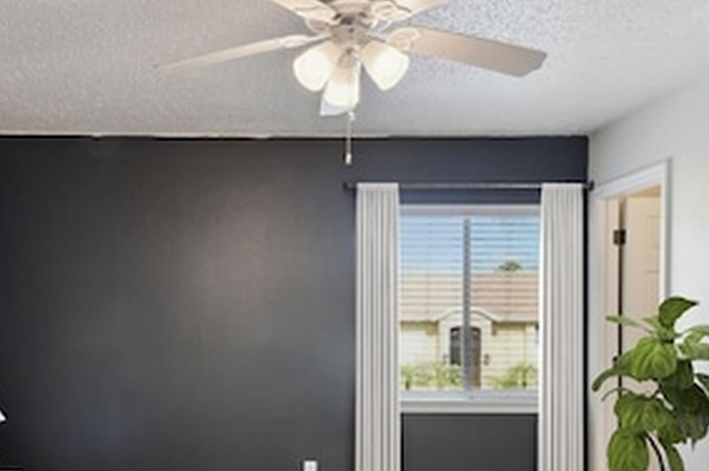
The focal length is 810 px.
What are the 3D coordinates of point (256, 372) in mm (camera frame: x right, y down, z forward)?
(-641, 889, 5172)

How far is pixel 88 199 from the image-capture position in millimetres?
5125

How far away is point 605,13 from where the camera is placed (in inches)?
139

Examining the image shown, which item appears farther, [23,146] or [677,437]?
[23,146]

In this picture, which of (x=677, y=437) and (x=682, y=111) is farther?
(x=682, y=111)

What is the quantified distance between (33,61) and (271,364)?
2382mm

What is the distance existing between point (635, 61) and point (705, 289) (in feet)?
3.79

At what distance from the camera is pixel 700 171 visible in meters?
4.36

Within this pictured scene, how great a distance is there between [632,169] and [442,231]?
3.95 ft

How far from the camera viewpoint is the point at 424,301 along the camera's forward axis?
5.54 meters

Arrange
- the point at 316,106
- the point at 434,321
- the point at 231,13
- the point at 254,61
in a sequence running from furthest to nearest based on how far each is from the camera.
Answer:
1. the point at 434,321
2. the point at 316,106
3. the point at 254,61
4. the point at 231,13

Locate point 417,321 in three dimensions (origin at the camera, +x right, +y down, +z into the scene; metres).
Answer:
(0.40, 0.59, 5.52)

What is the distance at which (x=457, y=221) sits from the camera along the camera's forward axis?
560cm

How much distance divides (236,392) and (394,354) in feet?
3.42

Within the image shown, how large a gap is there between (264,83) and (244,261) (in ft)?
4.54

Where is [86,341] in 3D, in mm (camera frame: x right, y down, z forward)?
(-1731, 684, 5031)

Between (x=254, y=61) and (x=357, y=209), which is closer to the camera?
(x=254, y=61)

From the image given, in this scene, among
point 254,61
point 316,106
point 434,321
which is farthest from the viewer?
point 434,321

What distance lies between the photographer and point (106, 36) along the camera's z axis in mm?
3488

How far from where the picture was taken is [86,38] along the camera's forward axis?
11.5 ft

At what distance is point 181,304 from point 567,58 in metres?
2.66

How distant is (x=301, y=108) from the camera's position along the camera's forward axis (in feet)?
15.5

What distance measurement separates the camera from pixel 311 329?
525cm
